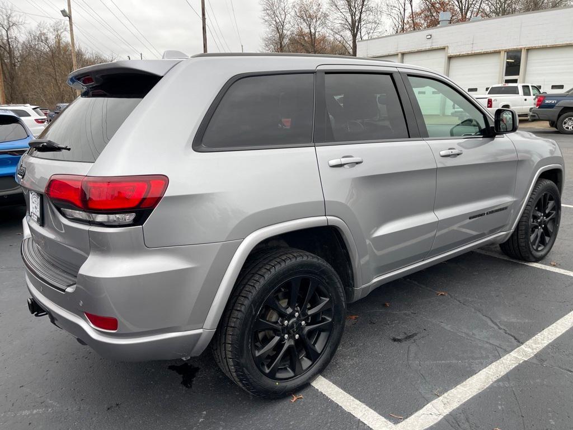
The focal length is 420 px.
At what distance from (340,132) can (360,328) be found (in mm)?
1481

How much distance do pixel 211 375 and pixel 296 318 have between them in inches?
28.3

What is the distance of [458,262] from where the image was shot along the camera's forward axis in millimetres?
4438

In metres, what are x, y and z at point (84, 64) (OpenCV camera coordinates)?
(-24.15, -18.06, 50.81)

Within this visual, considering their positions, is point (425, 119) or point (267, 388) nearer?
point (267, 388)

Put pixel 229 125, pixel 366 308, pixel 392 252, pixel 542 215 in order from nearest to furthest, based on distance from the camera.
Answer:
1. pixel 229 125
2. pixel 392 252
3. pixel 366 308
4. pixel 542 215

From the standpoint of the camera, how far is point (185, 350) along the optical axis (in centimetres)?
207

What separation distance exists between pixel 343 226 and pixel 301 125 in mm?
634

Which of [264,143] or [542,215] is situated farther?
[542,215]

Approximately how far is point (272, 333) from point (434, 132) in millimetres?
1935

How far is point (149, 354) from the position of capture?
6.56ft

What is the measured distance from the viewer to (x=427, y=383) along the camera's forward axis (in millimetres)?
2518

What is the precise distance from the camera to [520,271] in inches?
162

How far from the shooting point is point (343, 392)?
2.46 meters

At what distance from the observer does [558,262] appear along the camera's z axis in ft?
14.3

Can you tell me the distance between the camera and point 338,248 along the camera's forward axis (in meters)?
2.63

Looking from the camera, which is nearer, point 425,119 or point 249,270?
point 249,270

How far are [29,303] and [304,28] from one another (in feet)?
177

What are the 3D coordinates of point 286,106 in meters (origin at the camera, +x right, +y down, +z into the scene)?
(0.00, -0.61, 2.41)

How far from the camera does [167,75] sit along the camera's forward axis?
6.86ft

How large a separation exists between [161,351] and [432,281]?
2.77m

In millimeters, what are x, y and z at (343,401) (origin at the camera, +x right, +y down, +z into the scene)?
(323, 1047, 2389)

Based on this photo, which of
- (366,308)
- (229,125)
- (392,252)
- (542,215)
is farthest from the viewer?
(542,215)
